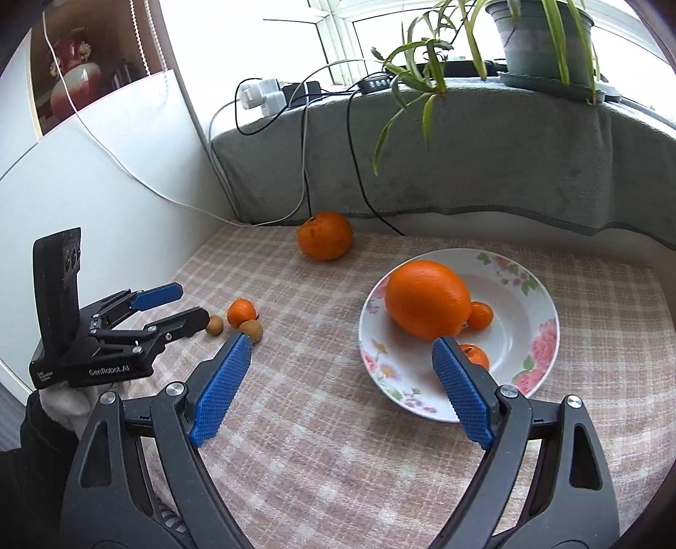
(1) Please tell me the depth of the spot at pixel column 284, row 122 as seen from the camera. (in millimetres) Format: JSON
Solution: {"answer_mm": 342}
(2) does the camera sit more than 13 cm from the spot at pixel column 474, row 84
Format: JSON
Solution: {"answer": true}
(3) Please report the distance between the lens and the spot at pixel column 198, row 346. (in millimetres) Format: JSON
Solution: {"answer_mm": 292}
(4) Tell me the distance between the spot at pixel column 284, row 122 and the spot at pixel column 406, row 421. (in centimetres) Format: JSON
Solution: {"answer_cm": 40.0}
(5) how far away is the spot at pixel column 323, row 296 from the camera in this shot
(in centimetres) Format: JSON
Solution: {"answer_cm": 30.9}
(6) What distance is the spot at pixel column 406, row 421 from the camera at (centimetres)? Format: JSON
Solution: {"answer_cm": 17.4}
